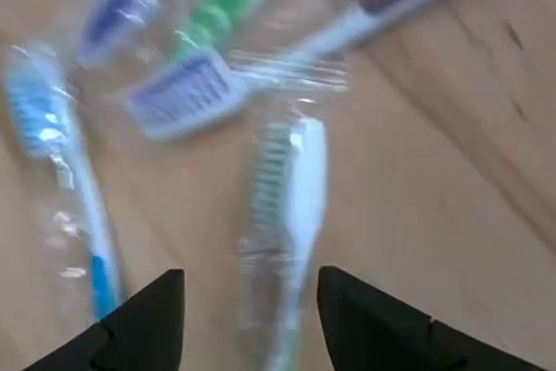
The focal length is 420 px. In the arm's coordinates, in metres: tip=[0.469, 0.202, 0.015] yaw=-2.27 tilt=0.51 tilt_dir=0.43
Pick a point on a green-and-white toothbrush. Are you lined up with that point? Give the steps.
Green-and-white toothbrush: pixel (288, 248)
Spot straight below the gripper: (275, 268)
Offset right in the picture ≈ 0.003 m
Offset up in the picture ≈ 0.005 m
Picture right, in the arm's axes = (cos(yaw), sin(yaw)) = (cos(-2.27), sin(-2.27)) = (-0.644, -0.765)
Picture up, in the arm's axes = (-sin(yaw), cos(yaw)) = (0.765, -0.644)
Move = offset right × picture right + offset up × picture up = 0.003 × (-0.644, -0.765) + 0.005 × (0.765, -0.644) = (0.002, -0.006) m
Goal = tip + move = (0.469, 0.202) + (0.002, -0.006) = (0.471, 0.196) m
Distance to move = √(0.002² + (-0.006)²) = 0.006 m
Lined up (within 0.02 m)? 0.006 < 0.02, so yes
